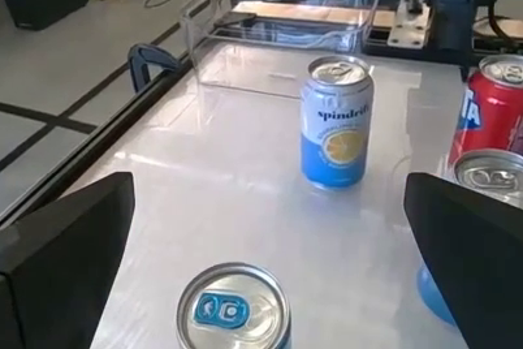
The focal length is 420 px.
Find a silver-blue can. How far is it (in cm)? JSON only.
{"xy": [336, 94], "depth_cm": 36.9}
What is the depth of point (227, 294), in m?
0.20
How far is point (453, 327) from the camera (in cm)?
30.7
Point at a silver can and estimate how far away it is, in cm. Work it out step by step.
Pixel: (232, 310)
Endpoints: (178, 306), (288, 306)
Span in pixels = 288 − 178 = 110 px
Real span ≈ 5.1 cm
Distance = focal length × real span ÷ span in pixels = 420 × 5.1 ÷ 110 = 19.5 cm
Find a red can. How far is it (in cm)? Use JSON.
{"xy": [510, 90], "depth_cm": 33.5}
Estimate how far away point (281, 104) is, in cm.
56.9
